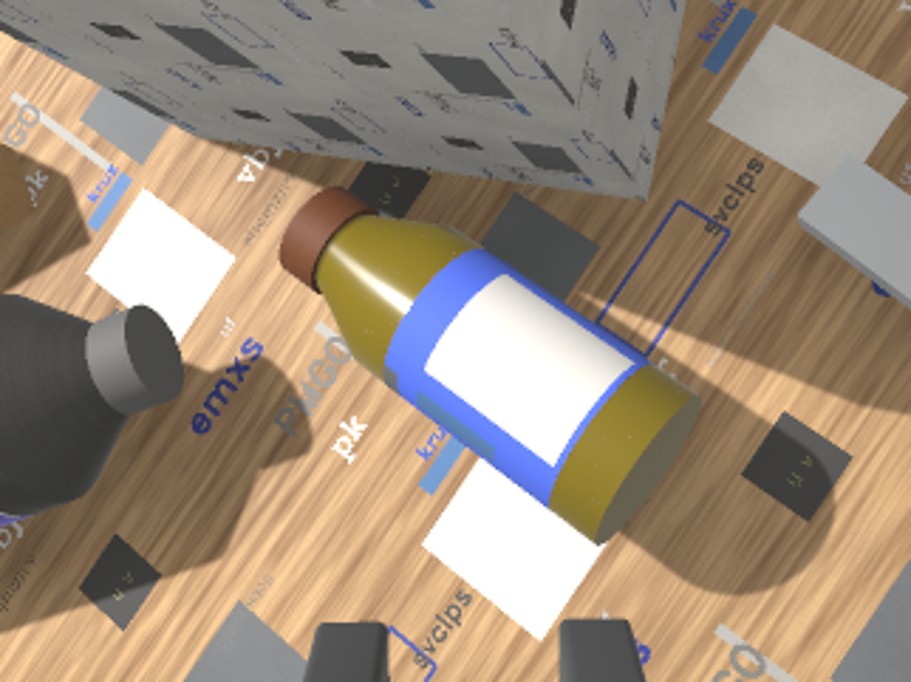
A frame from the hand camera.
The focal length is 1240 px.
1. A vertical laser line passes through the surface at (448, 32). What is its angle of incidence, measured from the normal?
About 90 deg.
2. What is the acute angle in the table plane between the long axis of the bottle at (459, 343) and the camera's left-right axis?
About 36 deg.
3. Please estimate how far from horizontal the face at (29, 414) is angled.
About 45 deg.
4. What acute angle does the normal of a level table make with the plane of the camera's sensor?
About 69 deg.
